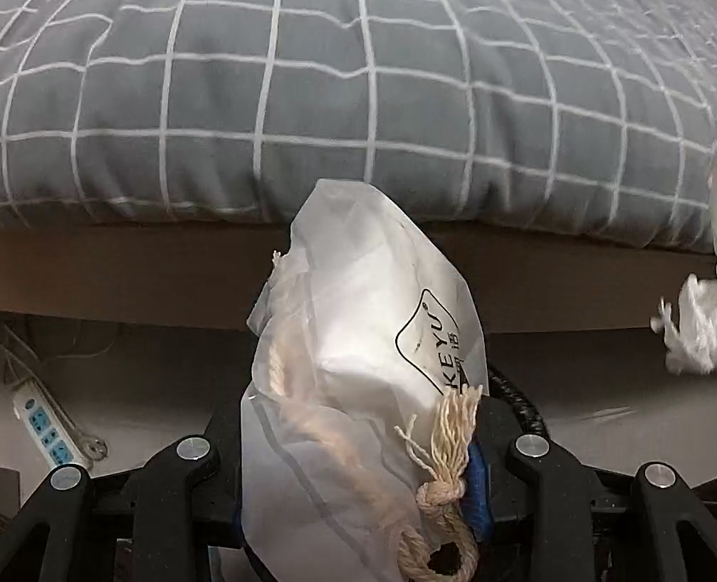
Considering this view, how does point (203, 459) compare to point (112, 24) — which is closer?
point (203, 459)

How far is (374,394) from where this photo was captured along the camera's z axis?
0.083m

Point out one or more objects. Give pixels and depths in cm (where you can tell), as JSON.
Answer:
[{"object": "bed", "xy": [294, 45], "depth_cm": 17.8}, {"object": "white translucent bag", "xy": [365, 366], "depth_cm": 8.2}, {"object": "power strip", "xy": [48, 426], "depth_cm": 51.3}, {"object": "black trash bin", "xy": [522, 408]}]

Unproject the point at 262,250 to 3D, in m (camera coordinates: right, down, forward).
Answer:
(-0.060, -0.025, 0.269)

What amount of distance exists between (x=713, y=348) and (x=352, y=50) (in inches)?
7.60

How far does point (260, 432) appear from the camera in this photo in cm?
8.2

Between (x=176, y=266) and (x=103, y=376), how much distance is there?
0.433 meters

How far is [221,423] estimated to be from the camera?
0.285ft

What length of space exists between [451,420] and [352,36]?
18.0 centimetres

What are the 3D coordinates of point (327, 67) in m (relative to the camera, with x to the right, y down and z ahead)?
(-0.014, -0.100, 0.179)

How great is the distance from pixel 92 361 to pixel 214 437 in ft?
2.126

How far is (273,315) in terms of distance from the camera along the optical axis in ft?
0.313

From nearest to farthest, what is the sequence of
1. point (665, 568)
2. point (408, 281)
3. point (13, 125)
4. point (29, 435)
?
point (665, 568)
point (408, 281)
point (13, 125)
point (29, 435)

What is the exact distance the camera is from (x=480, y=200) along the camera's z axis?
0.206 metres

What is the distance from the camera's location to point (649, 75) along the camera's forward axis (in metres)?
0.209

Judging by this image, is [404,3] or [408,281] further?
[404,3]

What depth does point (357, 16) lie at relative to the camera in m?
0.189

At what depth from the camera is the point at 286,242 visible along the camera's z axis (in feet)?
0.863
